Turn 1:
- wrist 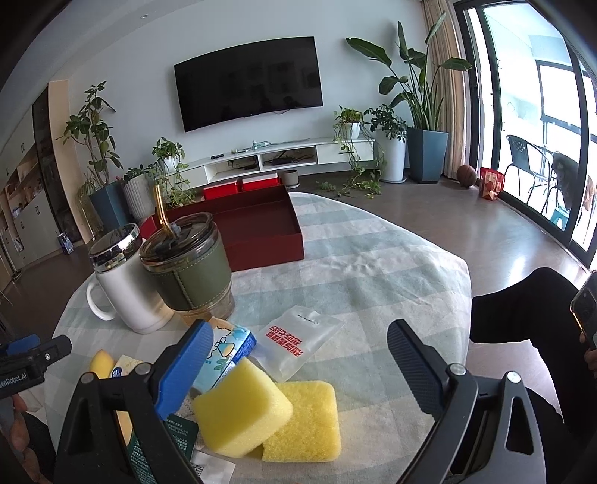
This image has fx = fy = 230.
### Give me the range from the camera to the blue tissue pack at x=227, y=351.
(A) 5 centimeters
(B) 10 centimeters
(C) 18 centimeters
C

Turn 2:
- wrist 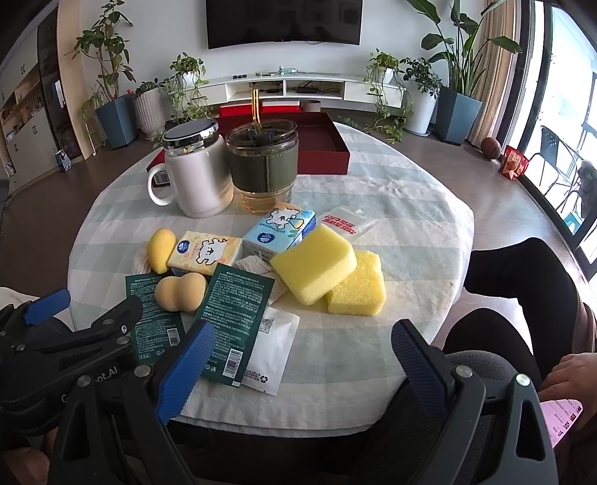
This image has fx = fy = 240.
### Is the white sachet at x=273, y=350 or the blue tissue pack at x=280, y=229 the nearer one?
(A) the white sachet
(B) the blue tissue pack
A

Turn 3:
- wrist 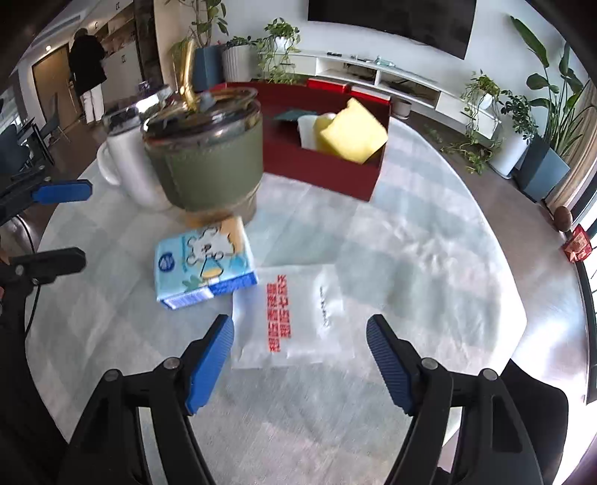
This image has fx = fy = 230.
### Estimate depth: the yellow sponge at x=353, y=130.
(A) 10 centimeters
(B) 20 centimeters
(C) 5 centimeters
B

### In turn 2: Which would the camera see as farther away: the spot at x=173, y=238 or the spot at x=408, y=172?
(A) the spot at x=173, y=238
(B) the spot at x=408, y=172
B

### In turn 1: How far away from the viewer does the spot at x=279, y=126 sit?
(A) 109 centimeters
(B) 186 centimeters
B

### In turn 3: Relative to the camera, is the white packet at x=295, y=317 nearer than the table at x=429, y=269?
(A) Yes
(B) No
A

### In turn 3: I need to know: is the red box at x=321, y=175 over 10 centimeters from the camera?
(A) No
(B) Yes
B

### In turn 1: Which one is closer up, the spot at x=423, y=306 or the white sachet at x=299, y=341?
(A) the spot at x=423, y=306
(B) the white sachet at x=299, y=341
B

